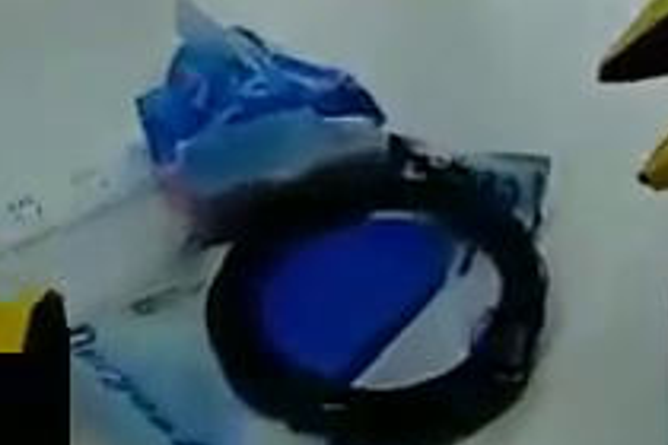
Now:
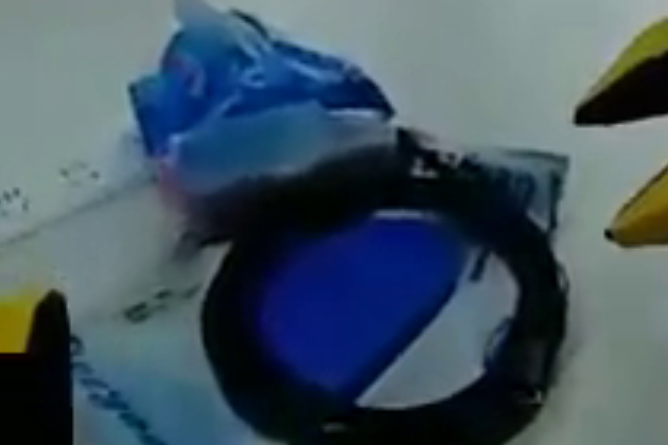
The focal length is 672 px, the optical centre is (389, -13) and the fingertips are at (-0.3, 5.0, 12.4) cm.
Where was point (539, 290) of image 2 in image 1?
[521, 282]
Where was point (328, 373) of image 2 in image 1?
[324, 359]
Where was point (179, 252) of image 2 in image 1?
[184, 252]
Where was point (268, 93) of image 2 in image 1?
[267, 101]
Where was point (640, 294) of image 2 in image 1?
[620, 284]
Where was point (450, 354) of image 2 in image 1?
[437, 340]
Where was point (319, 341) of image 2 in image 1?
[316, 330]
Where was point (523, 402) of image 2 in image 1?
[505, 382]
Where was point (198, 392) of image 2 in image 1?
[203, 376]
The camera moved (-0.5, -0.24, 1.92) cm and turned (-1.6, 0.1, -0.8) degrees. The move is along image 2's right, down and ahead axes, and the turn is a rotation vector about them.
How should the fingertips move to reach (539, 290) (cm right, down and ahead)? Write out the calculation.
Match in image 1: (521, 282)
Lens distortion: too large to triangulate
Depth by eye ~ 21.8 cm
Right of the camera ~ 5.3 cm
Down from the camera ~ 10.8 cm
Offset = (right, down, depth) - fingertips = (5.3, 10.8, 21.8) - (-0.3, 5.0, 12.4) = (5.6, 5.8, 9.4) cm
Between the fingers? no
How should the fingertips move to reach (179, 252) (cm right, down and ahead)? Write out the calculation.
Match in image 1: (184, 252)
Lens distortion: significant, but it mostly cancels in the depth
Corrected for the turn = (184, 252) rotated by (1.6, -0.1, 0.8) degrees = (181, 228)
Disparity in y = 228 - 252 = -24 px
Pixels from centre = 228 - (-13) = 241 px
Depth = (focal length * move down - pixels from centre * move ahead) / disparity = (672 * (-0.24) - 241 * 1.92) / (-24) = (-161.28 - 462.72) / (-24) = -624 / (-24) = 26.0 cm
Right of the camera ~ -8.9 cm
Down from the camera ~ 11.3 cm
Offset = (right, down, depth) - fingertips = (-8.9, 11.3, 26.0) - (-0.3, 5.0, 12.4) = (-8.6, 6.3, 13.6) cm
Between the fingers? no
